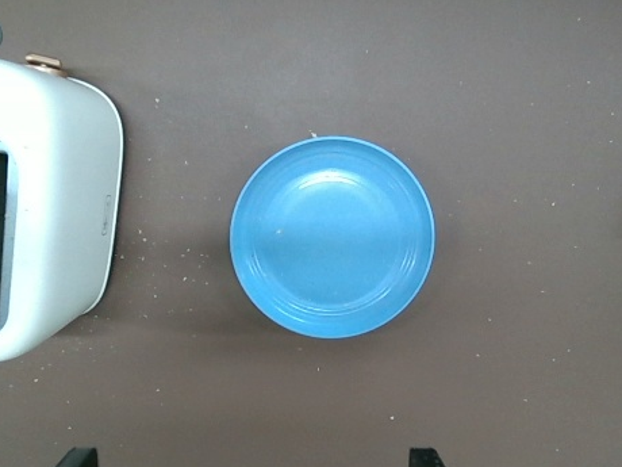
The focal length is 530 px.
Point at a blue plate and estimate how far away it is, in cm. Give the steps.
Location: (333, 221)
Edges: (230, 237), (434, 237)
Apparent size = 434 − 230 = 204 px
True size ≈ 19.7 cm
Distance = focal length × true size ÷ apparent size = 530 × 19.7 ÷ 204 = 51.2 cm
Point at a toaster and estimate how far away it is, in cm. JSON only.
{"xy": [27, 136], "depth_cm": 35.3}
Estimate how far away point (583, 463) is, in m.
0.585
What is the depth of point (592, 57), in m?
0.499
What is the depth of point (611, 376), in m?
0.565
